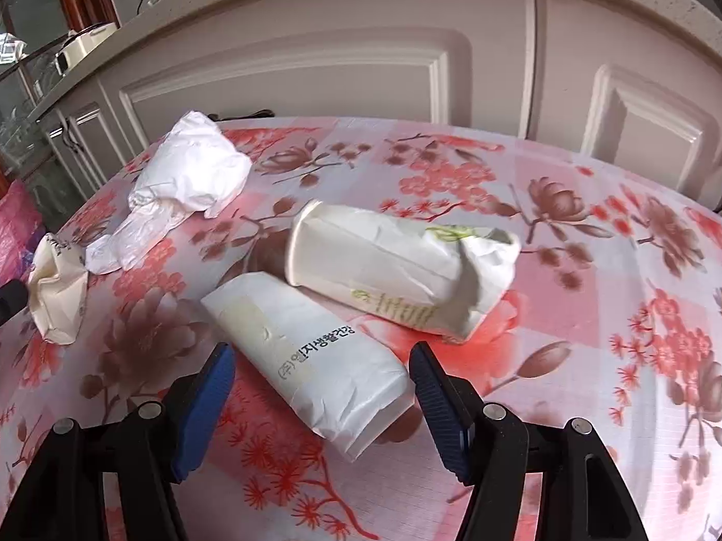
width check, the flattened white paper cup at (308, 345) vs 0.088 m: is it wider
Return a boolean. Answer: False
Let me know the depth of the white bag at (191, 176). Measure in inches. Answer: 7.8 in
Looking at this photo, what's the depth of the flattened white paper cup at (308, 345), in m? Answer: 0.112 m
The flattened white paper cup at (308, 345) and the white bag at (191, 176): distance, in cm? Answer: 15.0 cm
